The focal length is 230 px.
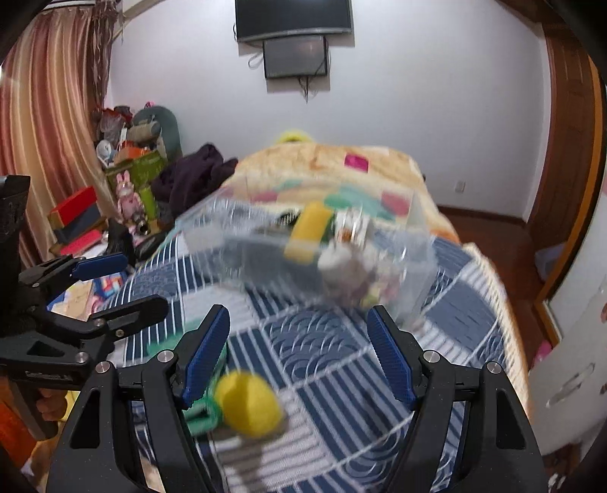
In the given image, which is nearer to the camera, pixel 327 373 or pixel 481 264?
pixel 327 373

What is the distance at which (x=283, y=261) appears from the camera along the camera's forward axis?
201 millimetres

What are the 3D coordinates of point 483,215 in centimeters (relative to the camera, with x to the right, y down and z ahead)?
(157.5, -31.4, 149.4)

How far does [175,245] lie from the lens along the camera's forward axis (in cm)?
32.2

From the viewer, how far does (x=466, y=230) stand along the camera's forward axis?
1397 millimetres

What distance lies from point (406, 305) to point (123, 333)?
0.684ft

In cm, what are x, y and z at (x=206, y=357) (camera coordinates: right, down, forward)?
(-3.5, 4.1, 8.1)

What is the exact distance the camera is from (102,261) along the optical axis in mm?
158

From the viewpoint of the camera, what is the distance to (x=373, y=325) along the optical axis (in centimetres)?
10.6

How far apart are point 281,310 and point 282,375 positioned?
6.7 cm

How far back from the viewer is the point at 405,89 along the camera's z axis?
110.7 cm

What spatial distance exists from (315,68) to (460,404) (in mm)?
1551

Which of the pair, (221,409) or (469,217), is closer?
(221,409)

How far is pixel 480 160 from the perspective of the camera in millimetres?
1254

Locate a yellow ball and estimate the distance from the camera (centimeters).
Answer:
(249, 404), 11.3 centimeters

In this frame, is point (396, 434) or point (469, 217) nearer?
point (396, 434)

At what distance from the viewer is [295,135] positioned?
4.650 feet

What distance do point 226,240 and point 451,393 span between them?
0.656 ft
